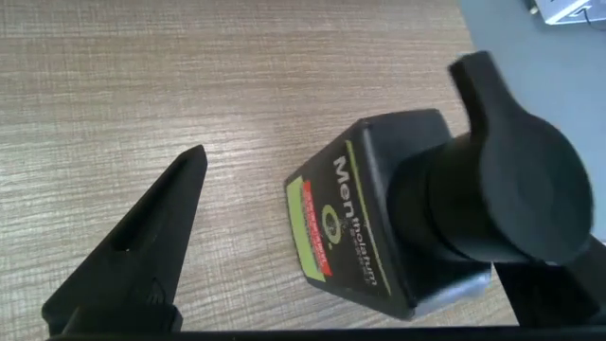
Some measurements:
What depth would a depth sensor at the camera report for the spot at pixel (163, 152)?
A: 29.4 cm B: 17.0 cm

B: 17.0 cm

The spot at pixel (280, 249): more than 13 cm from the lens or not?
A: No B: Yes

B: Yes

I want the one farther from the camera, the spot at pixel (257, 125) or the black bottle at pixel (380, 218).
A: the black bottle at pixel (380, 218) B: the spot at pixel (257, 125)

B: the spot at pixel (257, 125)

Let me know the depth of the spot at pixel (329, 276).
A: 13.9 cm B: 3.1 cm C: 5.2 cm D: 8.5 cm

A: 13.9 cm

Is the spot at pixel (368, 276) farther from the camera than the spot at pixel (314, 279), or is it the other way around?
A: the spot at pixel (314, 279) B: the spot at pixel (368, 276)

A: the spot at pixel (314, 279)

From the camera, how far is the spot at pixel (473, 205)?
A: 3.0 cm B: 6.5 cm

B: 6.5 cm

